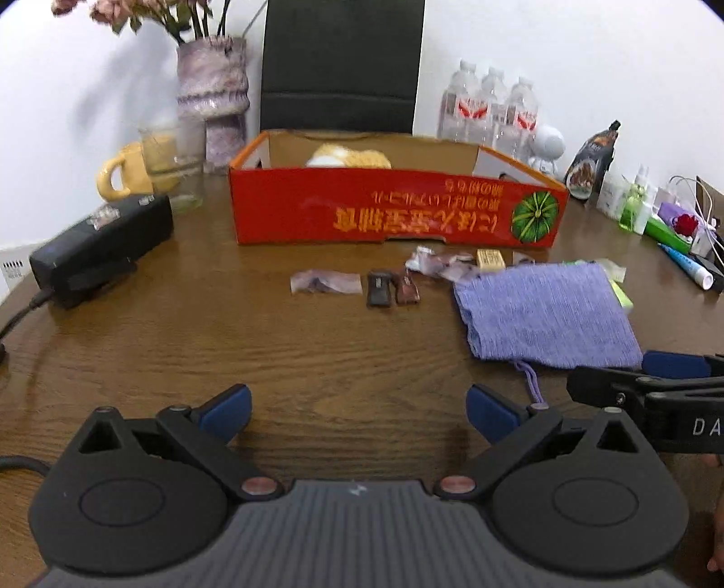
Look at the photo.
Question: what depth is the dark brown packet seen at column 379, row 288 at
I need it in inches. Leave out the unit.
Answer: 9.4

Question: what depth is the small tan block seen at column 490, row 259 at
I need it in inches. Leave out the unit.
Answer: 10.6

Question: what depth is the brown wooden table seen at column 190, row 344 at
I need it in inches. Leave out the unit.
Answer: 7.3

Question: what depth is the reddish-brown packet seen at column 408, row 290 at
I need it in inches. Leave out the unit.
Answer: 9.5

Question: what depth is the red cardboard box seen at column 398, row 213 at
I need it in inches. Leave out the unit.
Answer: 11.3

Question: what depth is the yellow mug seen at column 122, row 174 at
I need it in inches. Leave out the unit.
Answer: 15.1

